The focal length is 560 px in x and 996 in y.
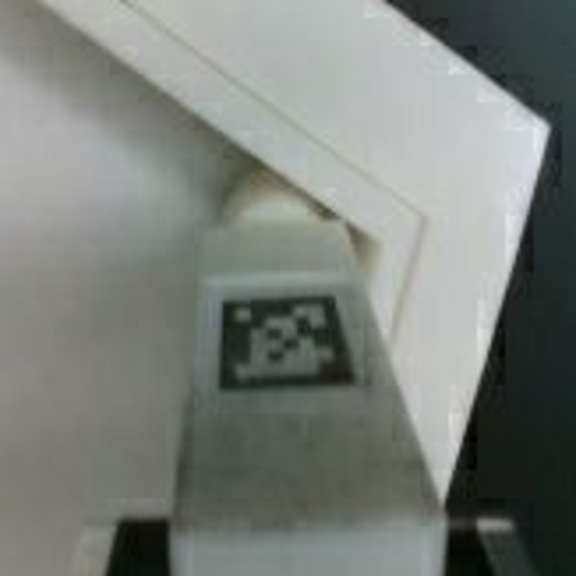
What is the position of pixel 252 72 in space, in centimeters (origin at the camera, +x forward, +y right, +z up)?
(11.6, -0.7, 2.5)

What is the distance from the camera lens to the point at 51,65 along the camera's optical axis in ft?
0.455

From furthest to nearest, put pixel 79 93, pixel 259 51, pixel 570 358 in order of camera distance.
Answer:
1. pixel 570 358
2. pixel 79 93
3. pixel 259 51

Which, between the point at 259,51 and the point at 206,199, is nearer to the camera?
the point at 259,51

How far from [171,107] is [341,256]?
0.203ft

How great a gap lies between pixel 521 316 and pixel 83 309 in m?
0.121

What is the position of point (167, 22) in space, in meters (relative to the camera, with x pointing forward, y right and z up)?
(0.113, -0.025, 0.031)

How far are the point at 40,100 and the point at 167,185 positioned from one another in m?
0.034

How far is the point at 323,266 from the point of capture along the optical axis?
0.097 m

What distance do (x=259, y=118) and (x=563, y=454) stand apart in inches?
4.29

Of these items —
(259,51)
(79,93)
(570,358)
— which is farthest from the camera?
(570,358)

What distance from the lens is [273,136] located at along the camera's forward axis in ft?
0.389

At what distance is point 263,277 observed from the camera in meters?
0.095

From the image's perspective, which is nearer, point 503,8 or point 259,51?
point 259,51

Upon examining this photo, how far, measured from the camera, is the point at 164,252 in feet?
0.487

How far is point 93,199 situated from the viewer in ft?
0.476

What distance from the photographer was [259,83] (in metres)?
0.116

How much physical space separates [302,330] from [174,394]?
0.079 metres

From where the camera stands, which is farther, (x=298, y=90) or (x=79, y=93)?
(x=79, y=93)

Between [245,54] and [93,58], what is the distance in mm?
48

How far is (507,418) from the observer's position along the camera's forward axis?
0.538 ft

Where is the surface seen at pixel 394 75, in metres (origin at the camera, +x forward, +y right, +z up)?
(0.118, 0.022, 0.025)

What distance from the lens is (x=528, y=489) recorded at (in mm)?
168
